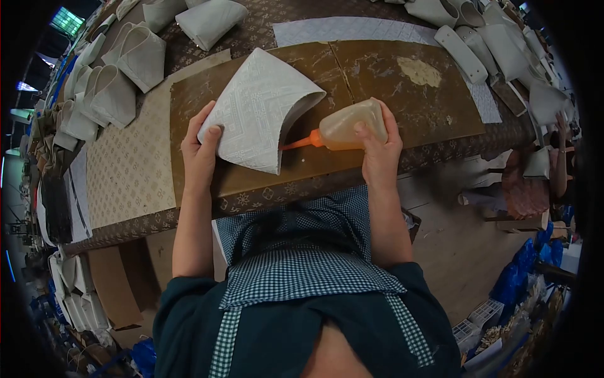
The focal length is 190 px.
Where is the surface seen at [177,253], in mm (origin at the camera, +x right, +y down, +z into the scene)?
(-216, 119, 291)

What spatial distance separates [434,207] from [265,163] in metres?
1.185

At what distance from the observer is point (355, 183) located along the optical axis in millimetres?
364

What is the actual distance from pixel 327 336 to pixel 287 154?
0.294 metres

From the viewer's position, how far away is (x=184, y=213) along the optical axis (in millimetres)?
299

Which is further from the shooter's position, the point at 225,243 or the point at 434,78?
the point at 225,243

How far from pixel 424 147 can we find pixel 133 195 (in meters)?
0.712

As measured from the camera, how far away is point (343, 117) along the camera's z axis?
267 millimetres

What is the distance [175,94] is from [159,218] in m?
0.301

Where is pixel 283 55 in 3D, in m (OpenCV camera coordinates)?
(-0.026, -0.298, 0.356)

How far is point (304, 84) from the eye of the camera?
28.1 cm

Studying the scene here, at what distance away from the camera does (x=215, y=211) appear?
35.7 cm

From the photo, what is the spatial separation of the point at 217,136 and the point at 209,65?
256 millimetres

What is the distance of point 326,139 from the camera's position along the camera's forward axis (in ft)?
0.955

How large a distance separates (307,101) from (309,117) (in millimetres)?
32

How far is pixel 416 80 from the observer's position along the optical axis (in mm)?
335

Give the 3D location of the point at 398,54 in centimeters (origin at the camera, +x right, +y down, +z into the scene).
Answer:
(25.7, -33.2, 33.8)

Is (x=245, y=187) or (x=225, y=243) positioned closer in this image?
(x=245, y=187)

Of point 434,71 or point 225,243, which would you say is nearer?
point 434,71

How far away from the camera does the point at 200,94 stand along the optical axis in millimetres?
363

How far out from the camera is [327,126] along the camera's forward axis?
0.928ft
